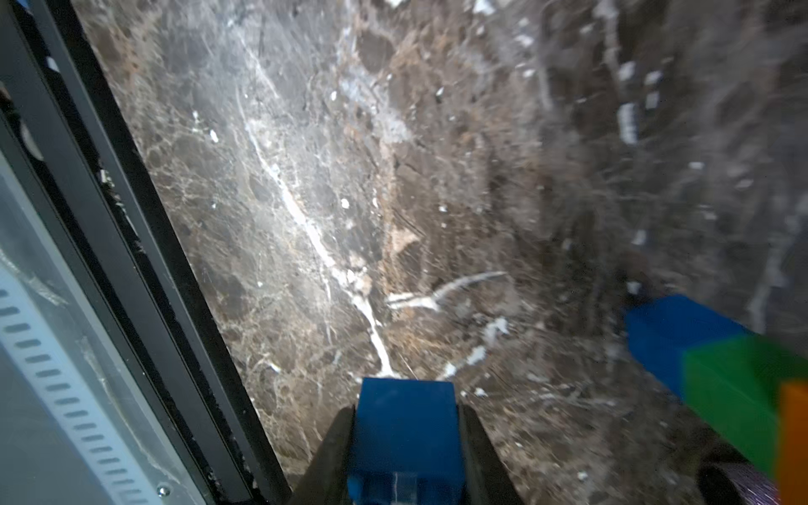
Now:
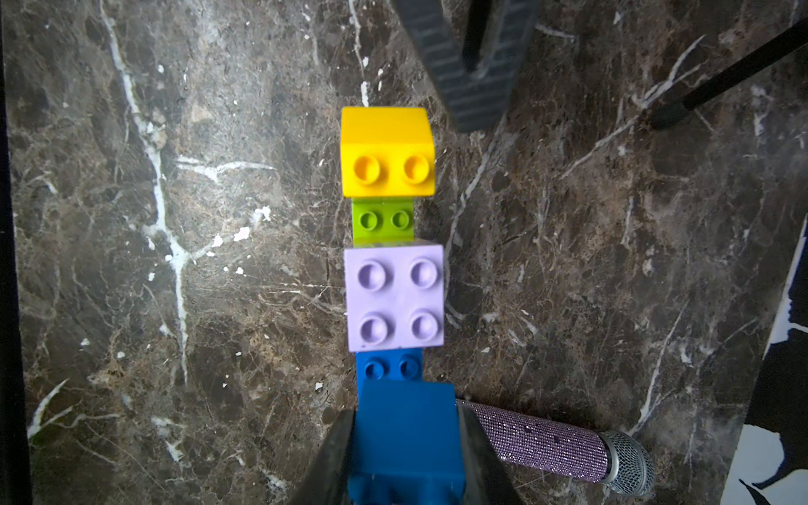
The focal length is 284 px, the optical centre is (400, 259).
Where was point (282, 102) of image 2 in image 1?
[504, 185]
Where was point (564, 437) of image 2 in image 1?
out of view
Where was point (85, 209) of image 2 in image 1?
[311, 377]
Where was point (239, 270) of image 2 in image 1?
[478, 391]
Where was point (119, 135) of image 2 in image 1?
[321, 295]
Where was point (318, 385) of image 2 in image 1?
[582, 475]
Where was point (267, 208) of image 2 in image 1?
[501, 320]
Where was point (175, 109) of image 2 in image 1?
[373, 245]
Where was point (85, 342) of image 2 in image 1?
hidden
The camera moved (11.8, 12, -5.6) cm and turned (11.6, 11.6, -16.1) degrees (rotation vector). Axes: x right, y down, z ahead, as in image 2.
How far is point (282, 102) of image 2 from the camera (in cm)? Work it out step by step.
In image 1: (504, 185)
Lens distortion: small, but non-square pixels can throw off triangulation
Estimated depth: about 21.8 cm
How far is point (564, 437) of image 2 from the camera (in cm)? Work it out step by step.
In image 1: out of view, so can't triangulate
Estimated depth: about 25.6 cm
